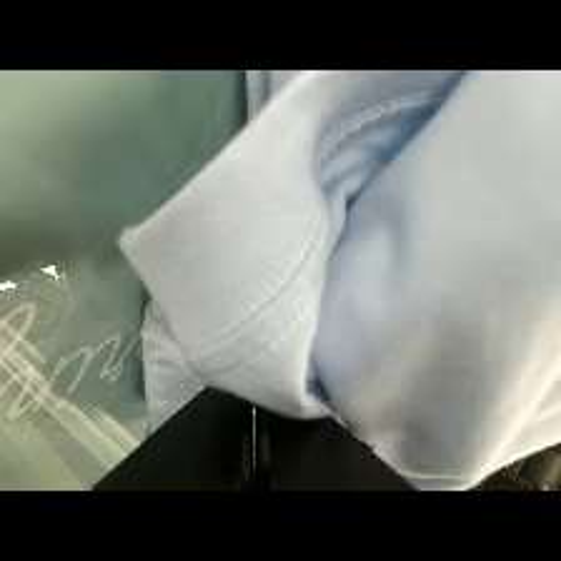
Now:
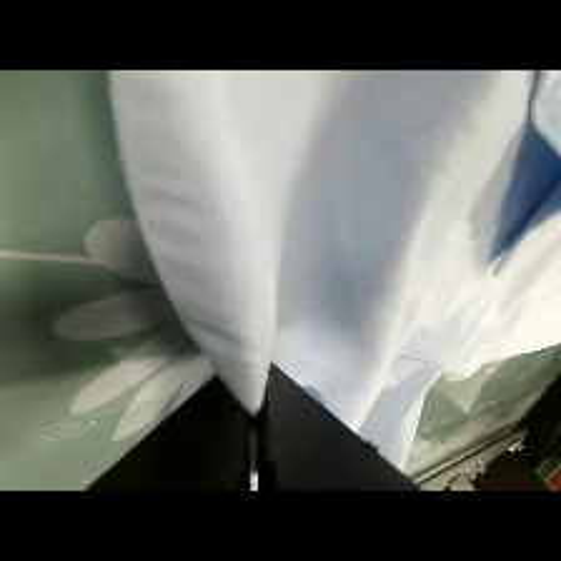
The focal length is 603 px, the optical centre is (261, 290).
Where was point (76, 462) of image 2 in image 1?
out of view
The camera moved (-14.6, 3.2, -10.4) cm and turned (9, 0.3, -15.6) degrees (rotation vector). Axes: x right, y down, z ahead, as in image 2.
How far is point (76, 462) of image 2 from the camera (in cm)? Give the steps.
In image 1: out of view, so can't triangulate
Estimated depth ≈ 16.8 cm
